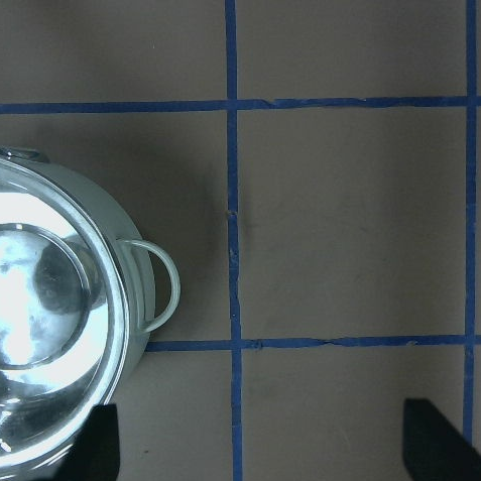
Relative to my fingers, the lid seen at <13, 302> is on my left.
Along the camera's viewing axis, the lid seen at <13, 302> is 422 mm out.
